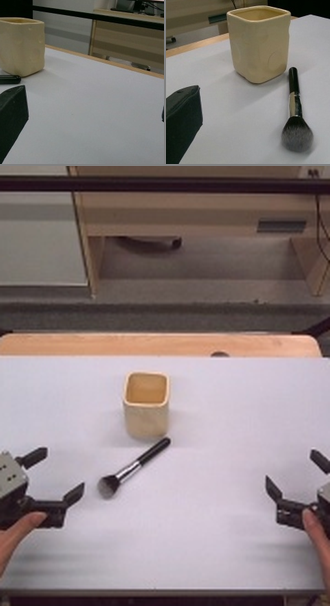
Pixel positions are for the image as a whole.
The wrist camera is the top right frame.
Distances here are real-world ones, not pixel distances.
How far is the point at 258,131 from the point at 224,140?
43 millimetres

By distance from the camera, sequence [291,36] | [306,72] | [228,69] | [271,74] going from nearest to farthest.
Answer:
[271,74]
[306,72]
[228,69]
[291,36]

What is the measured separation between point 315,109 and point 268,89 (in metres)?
0.081

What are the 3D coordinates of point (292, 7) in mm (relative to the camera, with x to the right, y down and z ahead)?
(350, -586, 1280)

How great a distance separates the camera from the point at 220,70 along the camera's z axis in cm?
33.7

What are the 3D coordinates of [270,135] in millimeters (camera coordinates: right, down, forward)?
(28, 66, 204)

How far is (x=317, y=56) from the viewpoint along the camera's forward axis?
0.359 m

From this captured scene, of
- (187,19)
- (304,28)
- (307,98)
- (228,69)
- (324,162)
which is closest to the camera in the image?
(324,162)

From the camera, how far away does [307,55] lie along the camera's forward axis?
36.6 cm

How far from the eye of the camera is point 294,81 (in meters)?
0.265

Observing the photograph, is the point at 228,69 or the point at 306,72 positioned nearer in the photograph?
the point at 306,72

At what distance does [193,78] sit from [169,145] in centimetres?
26.2

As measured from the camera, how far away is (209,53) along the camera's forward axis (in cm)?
40.3

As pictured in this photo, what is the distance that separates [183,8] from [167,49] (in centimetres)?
72.4

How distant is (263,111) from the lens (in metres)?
0.238

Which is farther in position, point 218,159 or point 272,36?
point 272,36

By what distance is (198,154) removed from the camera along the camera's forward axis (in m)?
0.192

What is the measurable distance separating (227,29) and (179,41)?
62.5cm

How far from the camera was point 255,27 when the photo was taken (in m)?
0.225

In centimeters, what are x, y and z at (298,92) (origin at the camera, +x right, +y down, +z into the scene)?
(7.4, 1.6, 24.3)

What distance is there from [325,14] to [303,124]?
3.626 ft

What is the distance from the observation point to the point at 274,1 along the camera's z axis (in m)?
1.408
